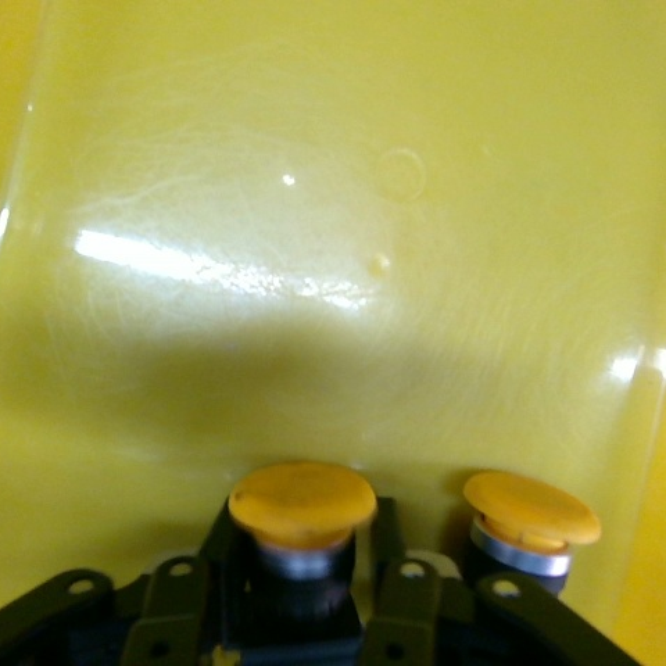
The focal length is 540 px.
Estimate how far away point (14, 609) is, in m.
0.102
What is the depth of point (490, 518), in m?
0.152
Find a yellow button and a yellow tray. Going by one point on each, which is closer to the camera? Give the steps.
Yellow button: at (294, 505), depth ≈ 13.6 cm
Yellow tray: at (418, 243), depth ≈ 16.8 cm
Compare the depths: 13.6 < 16.8
Closer to the camera: yellow button
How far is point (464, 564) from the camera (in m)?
0.158
